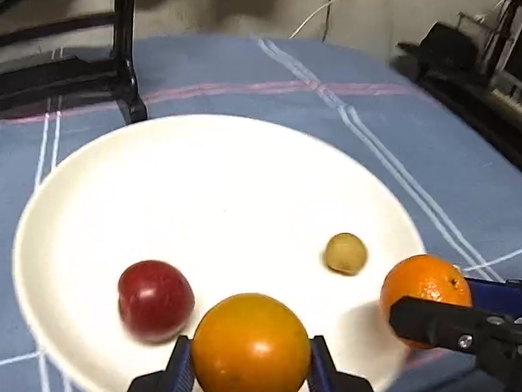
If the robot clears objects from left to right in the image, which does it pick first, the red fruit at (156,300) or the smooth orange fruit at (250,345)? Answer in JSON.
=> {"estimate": "the red fruit"}
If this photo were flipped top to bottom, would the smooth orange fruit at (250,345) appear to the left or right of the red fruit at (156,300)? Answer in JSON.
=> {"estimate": "right"}
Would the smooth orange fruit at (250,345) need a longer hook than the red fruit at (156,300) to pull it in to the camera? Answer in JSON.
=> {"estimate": "no"}
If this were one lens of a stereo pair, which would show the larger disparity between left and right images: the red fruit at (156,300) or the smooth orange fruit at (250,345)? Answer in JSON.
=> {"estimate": "the smooth orange fruit"}
